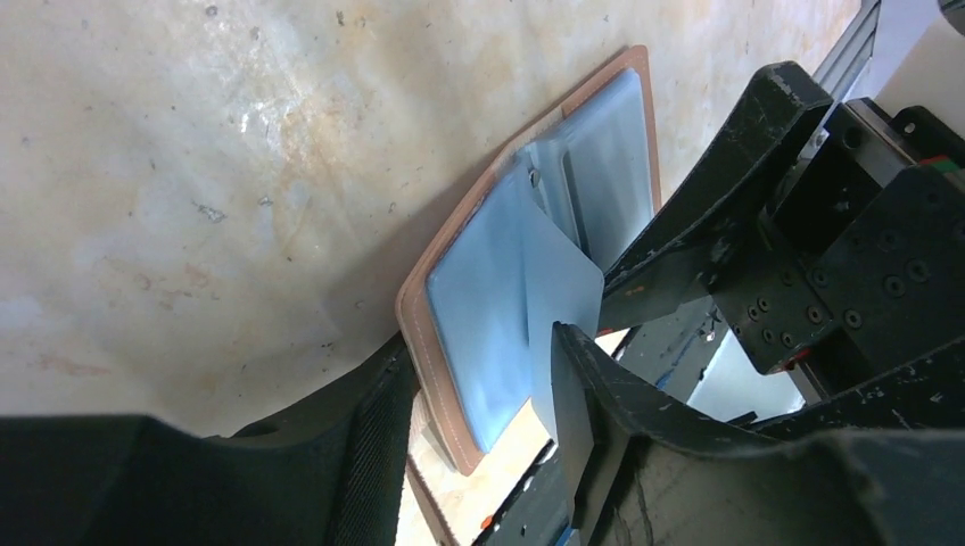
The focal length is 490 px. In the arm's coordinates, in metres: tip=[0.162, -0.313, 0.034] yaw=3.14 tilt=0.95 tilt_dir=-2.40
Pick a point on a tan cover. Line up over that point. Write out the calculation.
Tan cover: pixel (413, 315)
Spot straight below the gripper: (463, 326)
Offset right in the picture ≈ -0.017 m
Offset up in the picture ≈ 0.008 m
Picture right, in the arm's axes = (cos(yaw), sin(yaw)) = (cos(3.14), sin(3.14)) = (-1.000, 0.002)
Picture up, in the arm's axes = (-sin(yaw), cos(yaw)) = (-0.002, -1.000)
Move = offset right · picture right + offset up · picture up = -0.017 · (-1.000, 0.002) + 0.008 · (-0.002, -1.000) = (0.017, -0.008) m
Goal = tip + move = (0.162, -0.313) + (0.017, -0.008) = (0.179, -0.321) m
Length of the move = √(0.017² + (-0.008)²) = 0.019 m
Already lined up (within 0.02 m)? 0.019 < 0.02, so yes
